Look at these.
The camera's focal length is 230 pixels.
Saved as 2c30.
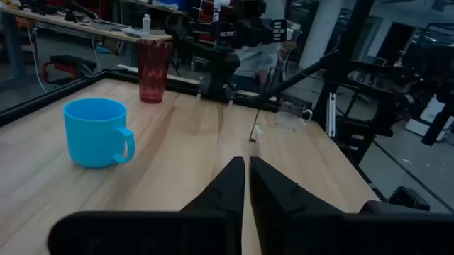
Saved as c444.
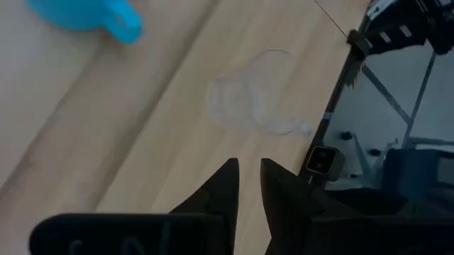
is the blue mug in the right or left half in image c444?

left

